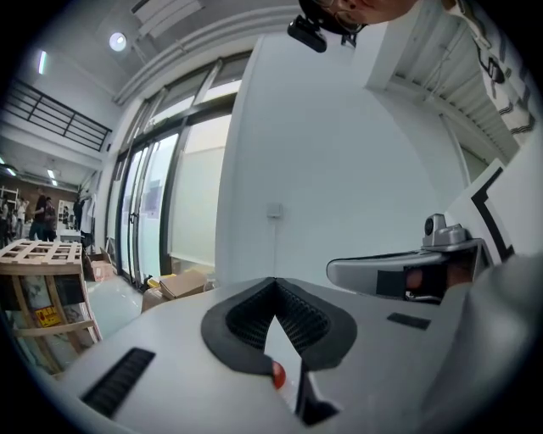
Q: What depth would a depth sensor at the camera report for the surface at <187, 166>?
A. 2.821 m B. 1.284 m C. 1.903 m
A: B.
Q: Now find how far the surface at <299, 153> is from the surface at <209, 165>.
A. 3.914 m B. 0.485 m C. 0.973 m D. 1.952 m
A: C.
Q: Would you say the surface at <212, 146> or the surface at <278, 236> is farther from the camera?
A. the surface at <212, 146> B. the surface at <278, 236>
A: A.
